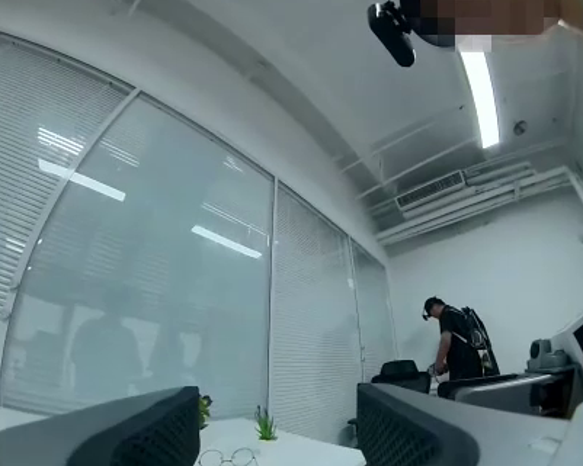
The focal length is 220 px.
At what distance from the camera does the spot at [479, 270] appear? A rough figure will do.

2323 millimetres

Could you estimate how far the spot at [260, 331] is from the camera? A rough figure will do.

1027 millimetres

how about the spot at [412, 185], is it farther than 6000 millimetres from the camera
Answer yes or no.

No

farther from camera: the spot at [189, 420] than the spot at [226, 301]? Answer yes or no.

No

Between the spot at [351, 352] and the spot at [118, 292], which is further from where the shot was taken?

The spot at [351, 352]

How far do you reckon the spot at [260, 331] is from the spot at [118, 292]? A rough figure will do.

680 millimetres

